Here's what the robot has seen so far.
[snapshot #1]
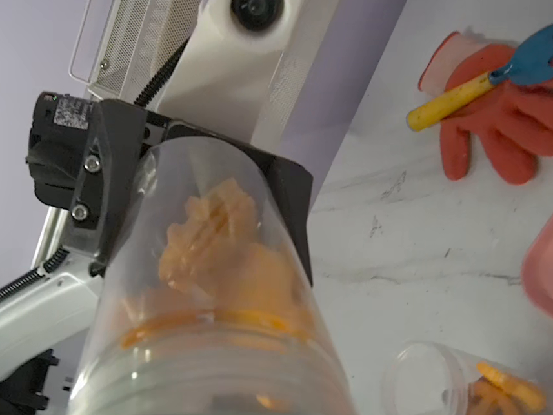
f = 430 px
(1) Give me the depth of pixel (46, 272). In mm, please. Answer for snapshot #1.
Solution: 340
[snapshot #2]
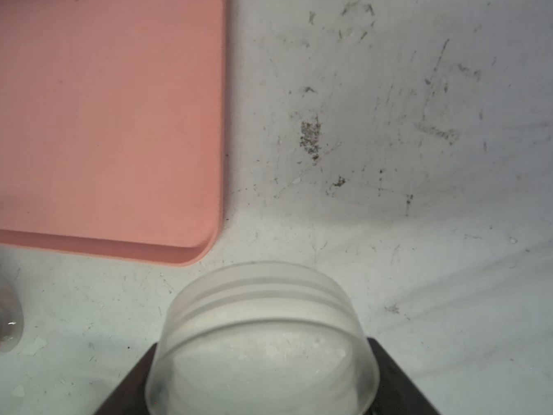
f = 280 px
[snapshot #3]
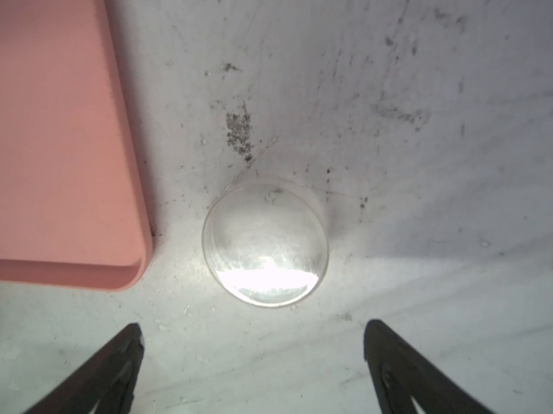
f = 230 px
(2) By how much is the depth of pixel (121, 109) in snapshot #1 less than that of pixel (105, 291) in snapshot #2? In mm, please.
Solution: 45
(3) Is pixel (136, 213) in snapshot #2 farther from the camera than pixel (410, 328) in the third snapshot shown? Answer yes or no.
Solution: Yes.
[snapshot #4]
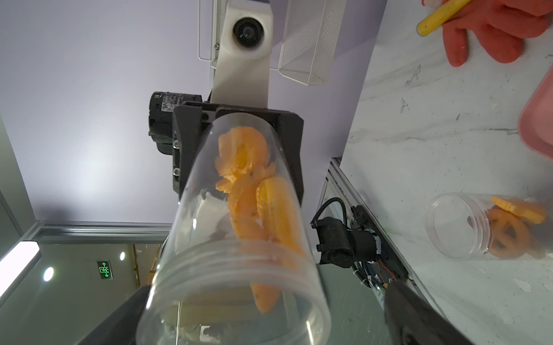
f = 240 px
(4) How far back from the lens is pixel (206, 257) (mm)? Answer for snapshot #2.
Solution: 201
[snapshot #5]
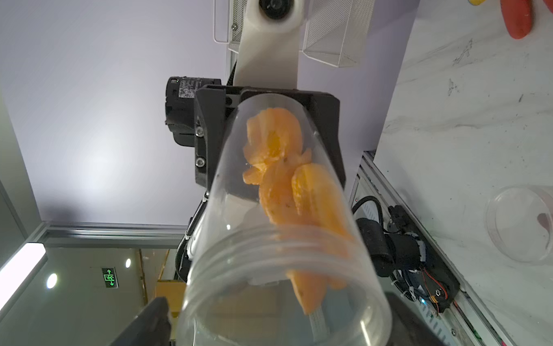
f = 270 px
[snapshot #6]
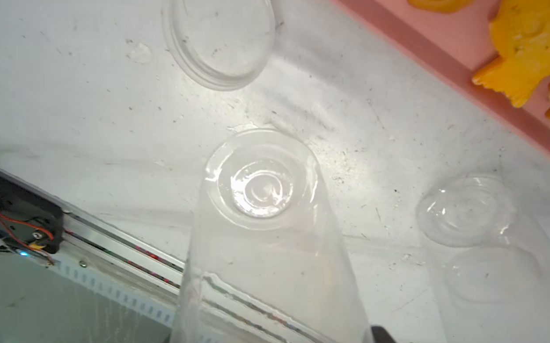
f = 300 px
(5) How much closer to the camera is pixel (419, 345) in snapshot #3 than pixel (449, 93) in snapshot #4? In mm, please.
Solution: 261
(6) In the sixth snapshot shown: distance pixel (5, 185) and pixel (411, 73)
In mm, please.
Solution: 372
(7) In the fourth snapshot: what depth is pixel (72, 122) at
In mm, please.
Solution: 625
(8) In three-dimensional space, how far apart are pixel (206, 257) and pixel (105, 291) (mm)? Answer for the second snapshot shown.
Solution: 98
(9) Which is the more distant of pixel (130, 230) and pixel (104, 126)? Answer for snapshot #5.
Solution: pixel (130, 230)
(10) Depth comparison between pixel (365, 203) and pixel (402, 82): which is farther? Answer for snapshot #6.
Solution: pixel (365, 203)
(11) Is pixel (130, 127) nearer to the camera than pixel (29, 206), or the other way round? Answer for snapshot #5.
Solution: pixel (130, 127)
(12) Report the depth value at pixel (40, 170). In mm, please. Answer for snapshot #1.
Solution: 256
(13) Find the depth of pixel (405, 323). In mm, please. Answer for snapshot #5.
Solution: 81
